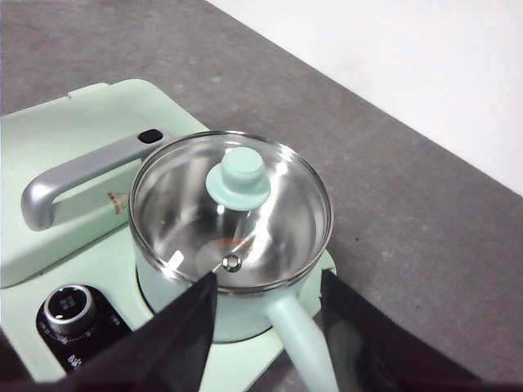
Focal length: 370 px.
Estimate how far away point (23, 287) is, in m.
0.30
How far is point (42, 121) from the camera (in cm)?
38.0
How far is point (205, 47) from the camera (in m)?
0.72
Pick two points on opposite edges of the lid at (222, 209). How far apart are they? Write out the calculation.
Real size ≈ 15.3 cm
Edges: (133, 188), (330, 235)
Apparent size = √((330 − 133)² + (235 − 188)²) = 203 px
